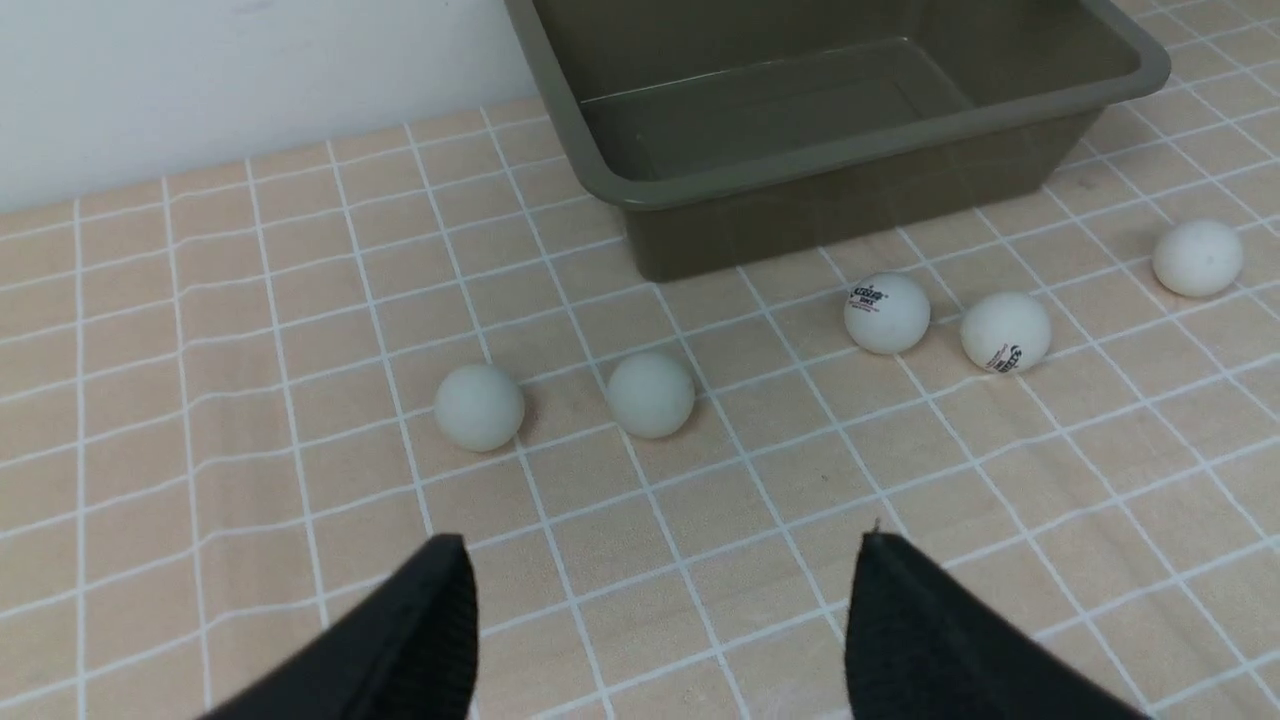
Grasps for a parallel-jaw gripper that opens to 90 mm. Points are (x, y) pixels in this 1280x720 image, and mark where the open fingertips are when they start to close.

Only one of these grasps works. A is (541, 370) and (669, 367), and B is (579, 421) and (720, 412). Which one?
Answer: B

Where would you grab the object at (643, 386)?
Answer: [[585, 409], [714, 410]]

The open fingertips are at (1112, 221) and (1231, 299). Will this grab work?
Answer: No

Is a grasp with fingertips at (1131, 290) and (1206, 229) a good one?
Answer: Yes

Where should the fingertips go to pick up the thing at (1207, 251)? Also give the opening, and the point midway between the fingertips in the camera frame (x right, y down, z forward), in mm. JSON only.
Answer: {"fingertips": [[1128, 293], [1259, 261]], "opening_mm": 80, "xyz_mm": [283, -49, 466]}

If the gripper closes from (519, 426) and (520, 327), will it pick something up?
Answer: No

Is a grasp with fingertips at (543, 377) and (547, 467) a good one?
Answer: No

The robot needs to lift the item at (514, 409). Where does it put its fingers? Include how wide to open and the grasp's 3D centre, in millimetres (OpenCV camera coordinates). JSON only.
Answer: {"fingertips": [[427, 424], [538, 407]], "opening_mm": 50, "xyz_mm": [-73, 20, 412]}

